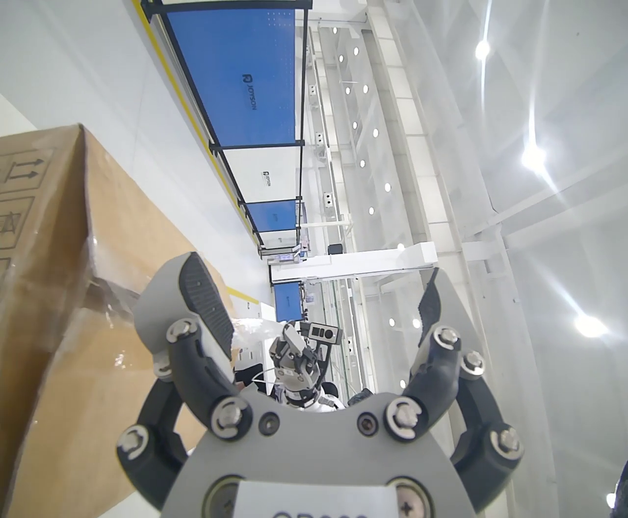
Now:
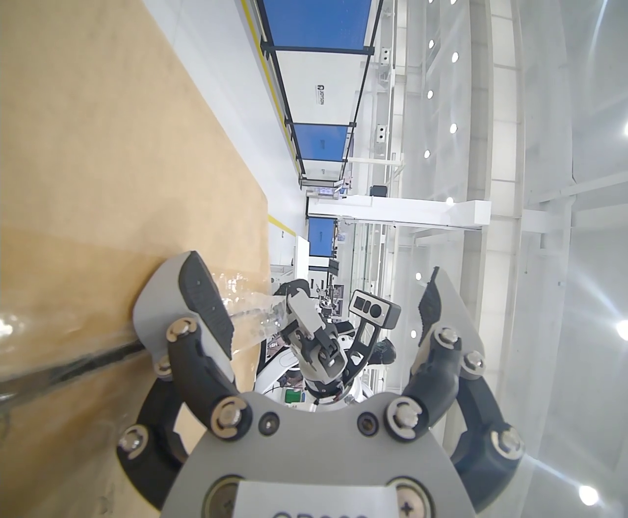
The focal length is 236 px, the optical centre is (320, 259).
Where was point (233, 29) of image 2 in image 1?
[185, 139]
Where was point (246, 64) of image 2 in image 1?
[198, 163]
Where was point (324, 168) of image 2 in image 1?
[280, 236]
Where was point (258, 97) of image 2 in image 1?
[212, 187]
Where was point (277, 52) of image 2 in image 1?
[224, 150]
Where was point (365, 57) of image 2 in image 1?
[298, 147]
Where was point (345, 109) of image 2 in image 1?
[290, 187]
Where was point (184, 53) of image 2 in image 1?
[143, 164]
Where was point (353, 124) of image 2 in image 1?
[299, 198]
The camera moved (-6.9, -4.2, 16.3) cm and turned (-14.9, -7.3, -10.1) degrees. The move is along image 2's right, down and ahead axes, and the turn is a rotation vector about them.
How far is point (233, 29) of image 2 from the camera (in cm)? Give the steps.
Match in image 1: (185, 139)
Lens distortion: too large to triangulate
Estimated depth ≈ 166.4 cm
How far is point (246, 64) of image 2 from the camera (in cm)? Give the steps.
Match in image 1: (198, 163)
Lens distortion: too large to triangulate
Estimated depth ≈ 198.8 cm
